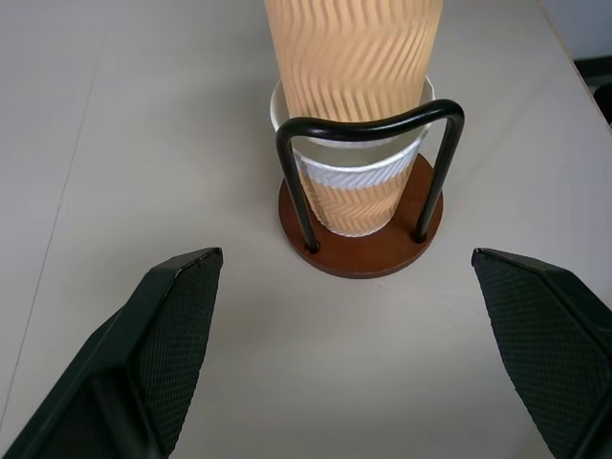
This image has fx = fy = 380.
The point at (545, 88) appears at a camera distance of 27.4 centimetres.
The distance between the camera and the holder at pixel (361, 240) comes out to 22.7 centimetres.
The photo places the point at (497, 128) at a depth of 26.4 centimetres.
